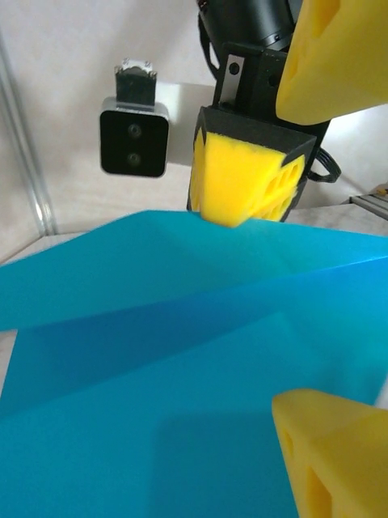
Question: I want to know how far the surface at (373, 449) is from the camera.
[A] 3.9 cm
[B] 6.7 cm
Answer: B

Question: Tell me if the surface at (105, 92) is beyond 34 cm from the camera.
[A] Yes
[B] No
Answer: A

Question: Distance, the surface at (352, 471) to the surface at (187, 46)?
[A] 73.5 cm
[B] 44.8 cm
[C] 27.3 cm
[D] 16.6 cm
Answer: A

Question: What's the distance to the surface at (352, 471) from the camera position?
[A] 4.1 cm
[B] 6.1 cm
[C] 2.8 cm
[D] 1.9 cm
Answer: B

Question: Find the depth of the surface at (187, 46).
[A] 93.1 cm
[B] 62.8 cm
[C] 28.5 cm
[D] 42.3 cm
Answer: B

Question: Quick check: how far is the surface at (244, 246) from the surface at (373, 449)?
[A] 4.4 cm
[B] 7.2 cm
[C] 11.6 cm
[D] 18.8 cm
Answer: B

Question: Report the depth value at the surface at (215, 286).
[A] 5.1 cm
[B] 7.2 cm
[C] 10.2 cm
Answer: C

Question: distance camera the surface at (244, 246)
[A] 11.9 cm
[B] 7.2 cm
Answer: A

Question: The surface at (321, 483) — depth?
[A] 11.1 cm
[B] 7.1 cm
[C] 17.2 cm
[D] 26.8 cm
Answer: B

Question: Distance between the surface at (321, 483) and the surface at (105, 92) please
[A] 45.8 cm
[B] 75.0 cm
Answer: B

